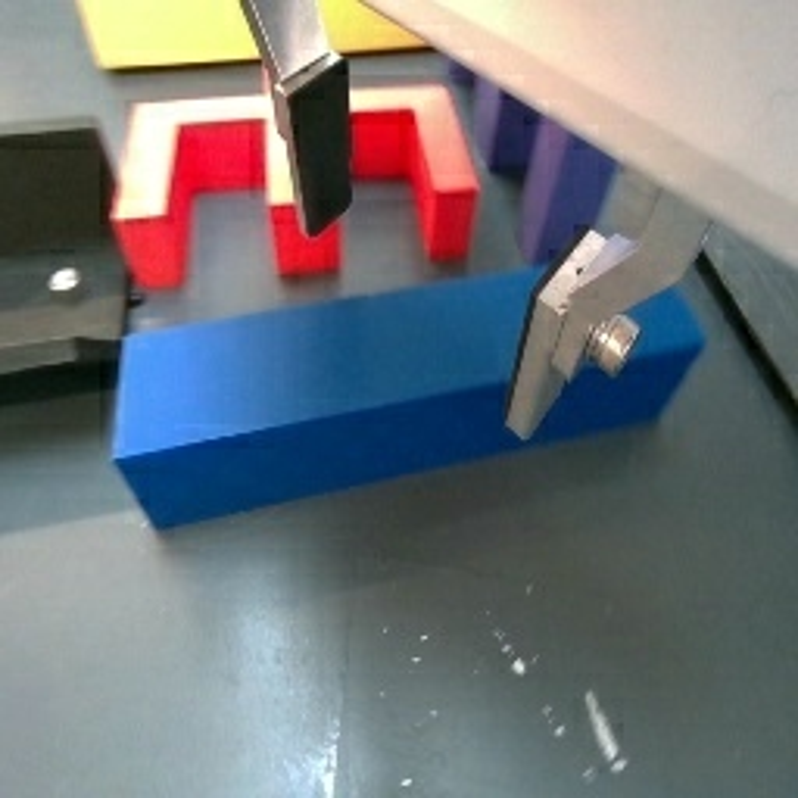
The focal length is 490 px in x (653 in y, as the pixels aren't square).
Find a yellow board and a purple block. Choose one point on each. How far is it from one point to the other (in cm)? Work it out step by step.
Yellow board: pixel (123, 35), depth ≈ 28.9 cm
Purple block: pixel (565, 185), depth ≈ 20.9 cm
Gap across the image ≈ 25.4 cm
Depth gap = 28.9 - 20.9 = 8.0 cm
Total distance = √(gap across the image² + depth gap²) = √(25.4² + 8.0²) = 26.6 cm
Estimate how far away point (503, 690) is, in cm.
15.1
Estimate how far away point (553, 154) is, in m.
0.206
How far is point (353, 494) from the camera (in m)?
0.179
